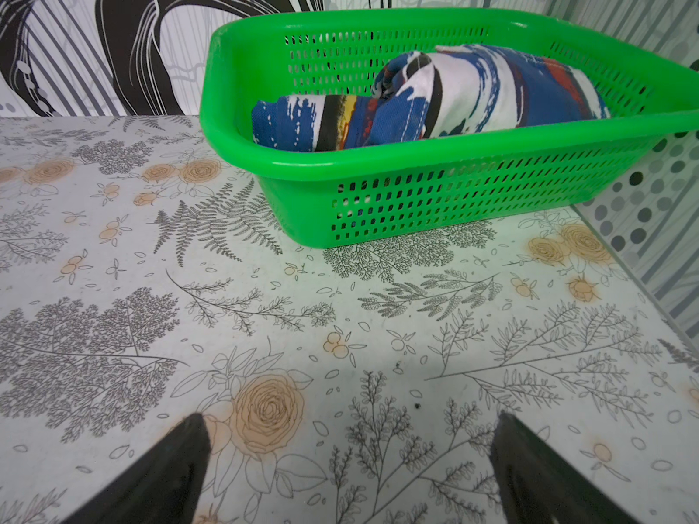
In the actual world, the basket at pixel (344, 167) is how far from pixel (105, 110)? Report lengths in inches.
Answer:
About 17.5 inches, straight-line.
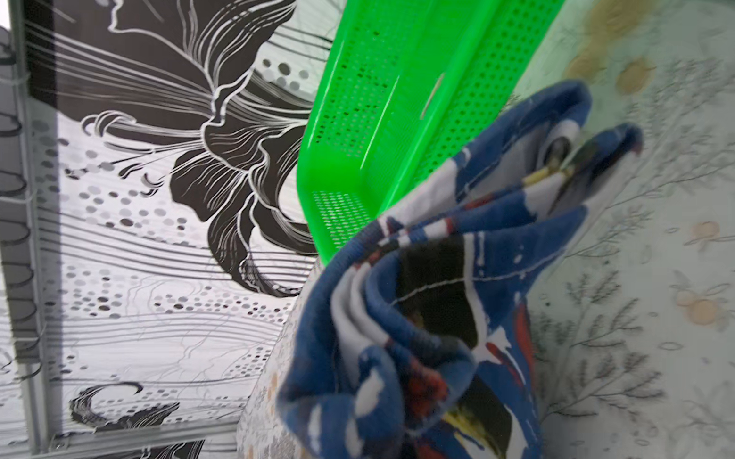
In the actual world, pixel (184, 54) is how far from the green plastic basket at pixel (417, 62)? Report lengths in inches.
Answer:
About 11.5 inches, straight-line.
